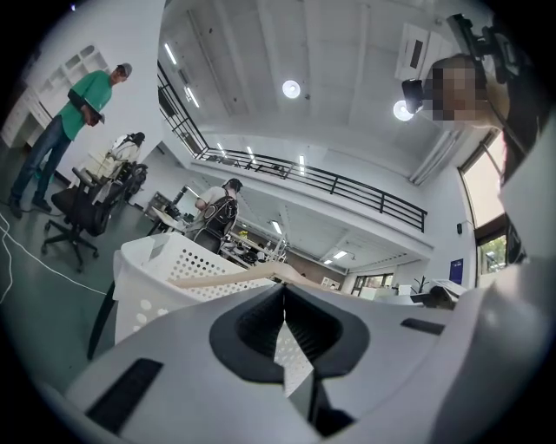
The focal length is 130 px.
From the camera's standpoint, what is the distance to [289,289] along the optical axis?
0.321 feet

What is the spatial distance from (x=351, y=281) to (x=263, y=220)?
16.616 feet

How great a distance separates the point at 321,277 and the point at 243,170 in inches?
224.62

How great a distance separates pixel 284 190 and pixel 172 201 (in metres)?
4.52

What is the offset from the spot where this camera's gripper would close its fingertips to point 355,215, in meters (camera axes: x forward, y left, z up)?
(2.452, -1.641, 0.172)

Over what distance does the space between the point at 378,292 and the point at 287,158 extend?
493.8 cm

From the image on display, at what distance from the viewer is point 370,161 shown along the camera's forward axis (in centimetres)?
332.7

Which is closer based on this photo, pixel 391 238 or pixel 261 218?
pixel 391 238

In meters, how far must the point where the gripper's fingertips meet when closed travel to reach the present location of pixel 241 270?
0.28

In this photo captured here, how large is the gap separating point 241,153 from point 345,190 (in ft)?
11.60

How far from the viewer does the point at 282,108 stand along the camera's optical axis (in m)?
3.27

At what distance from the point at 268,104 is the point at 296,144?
158.0 centimetres

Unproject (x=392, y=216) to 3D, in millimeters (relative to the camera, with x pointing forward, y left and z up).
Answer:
(2565, -2730, 113)

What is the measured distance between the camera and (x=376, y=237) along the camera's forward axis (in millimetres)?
2409

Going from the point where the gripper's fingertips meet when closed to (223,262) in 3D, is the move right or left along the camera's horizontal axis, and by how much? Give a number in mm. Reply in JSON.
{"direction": "left", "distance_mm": 157}

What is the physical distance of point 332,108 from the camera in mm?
2739

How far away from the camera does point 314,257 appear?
19.697ft

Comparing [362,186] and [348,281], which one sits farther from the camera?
[348,281]

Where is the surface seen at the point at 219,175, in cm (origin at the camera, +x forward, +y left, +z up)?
(363.6, 178.5, 137.6)

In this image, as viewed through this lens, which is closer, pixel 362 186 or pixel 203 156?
pixel 362 186

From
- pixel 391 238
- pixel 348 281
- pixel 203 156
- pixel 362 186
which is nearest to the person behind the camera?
pixel 391 238

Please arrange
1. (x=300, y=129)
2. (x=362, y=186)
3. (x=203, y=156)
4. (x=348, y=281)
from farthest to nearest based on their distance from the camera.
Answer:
(x=348, y=281) → (x=203, y=156) → (x=300, y=129) → (x=362, y=186)

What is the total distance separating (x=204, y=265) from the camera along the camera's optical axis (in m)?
0.30

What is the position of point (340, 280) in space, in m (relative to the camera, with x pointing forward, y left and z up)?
(5.791, -3.085, -2.956)

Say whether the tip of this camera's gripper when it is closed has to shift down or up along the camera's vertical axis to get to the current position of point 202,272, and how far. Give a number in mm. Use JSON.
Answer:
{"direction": "down", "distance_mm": 81}

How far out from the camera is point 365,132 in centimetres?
282.4

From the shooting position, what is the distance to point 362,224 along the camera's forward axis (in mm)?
2473
